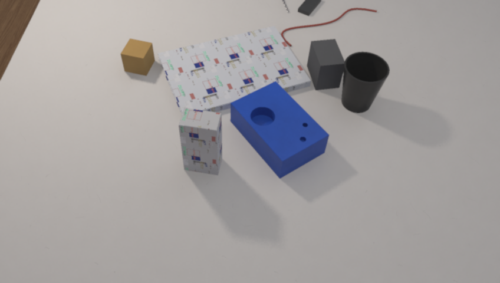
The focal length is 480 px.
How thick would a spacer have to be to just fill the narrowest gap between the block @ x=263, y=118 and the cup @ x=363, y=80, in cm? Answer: 9.0
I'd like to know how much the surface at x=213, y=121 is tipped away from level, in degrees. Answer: 0
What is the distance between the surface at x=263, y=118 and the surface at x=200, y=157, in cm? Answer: 13.8
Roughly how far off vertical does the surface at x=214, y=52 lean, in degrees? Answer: 90
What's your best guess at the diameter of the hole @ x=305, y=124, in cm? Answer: 0.9
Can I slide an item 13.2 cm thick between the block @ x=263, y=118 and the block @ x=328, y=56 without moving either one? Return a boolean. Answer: false
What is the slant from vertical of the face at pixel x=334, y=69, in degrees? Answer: 0
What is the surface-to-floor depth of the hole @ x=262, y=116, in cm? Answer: 2.0
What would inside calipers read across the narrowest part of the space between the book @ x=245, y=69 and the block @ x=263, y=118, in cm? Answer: 0.8
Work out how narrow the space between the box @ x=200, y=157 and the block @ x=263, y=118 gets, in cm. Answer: 5.5
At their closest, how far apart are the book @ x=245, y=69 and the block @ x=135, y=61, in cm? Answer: 0.7
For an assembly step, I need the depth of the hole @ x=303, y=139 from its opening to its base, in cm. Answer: 0.8
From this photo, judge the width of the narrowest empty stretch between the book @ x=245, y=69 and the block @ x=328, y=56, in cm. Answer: 0.7
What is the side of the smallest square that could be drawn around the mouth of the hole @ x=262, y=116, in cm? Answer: 4.1
